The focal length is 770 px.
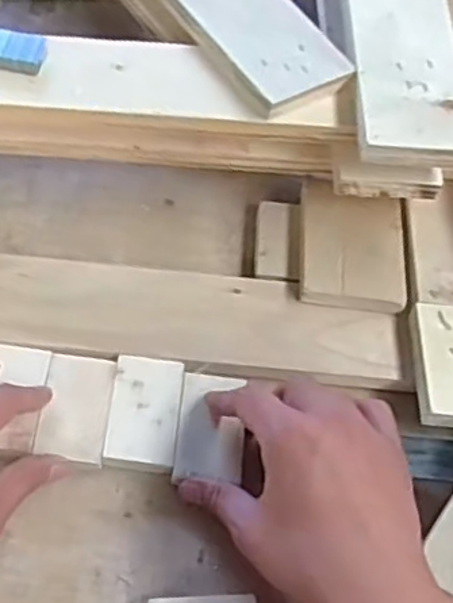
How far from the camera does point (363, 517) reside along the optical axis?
361mm

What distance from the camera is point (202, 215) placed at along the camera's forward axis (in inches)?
23.15

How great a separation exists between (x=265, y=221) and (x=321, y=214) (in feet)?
0.129

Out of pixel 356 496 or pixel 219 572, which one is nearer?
pixel 356 496

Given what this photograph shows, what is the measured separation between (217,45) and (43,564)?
0.367 metres

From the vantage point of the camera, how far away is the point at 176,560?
1.412ft

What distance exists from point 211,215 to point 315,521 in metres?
0.289

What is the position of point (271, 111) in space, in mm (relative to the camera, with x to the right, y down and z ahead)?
(27, -122, 535)

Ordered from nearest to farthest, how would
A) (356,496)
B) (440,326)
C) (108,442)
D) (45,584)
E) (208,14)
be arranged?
(356,496), (45,584), (108,442), (440,326), (208,14)

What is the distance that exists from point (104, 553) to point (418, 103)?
0.352 metres

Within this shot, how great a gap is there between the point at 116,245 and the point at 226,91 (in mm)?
126

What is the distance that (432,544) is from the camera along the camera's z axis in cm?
44.4

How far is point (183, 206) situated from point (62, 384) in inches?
7.15

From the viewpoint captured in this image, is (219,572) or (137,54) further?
(137,54)

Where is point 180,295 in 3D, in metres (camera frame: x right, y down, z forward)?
(-0.032, -0.003, 0.524)

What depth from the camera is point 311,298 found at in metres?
0.534

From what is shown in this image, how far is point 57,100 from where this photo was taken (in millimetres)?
531

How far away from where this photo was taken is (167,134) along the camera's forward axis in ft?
1.809

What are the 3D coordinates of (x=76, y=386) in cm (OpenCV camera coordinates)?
(-9.4, 5.3, 47.5)

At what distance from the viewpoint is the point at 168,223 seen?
58.0 centimetres

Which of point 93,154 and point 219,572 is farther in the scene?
point 93,154

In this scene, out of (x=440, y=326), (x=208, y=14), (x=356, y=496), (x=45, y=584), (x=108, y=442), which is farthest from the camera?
(x=208, y=14)

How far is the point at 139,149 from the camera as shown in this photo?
0.563m
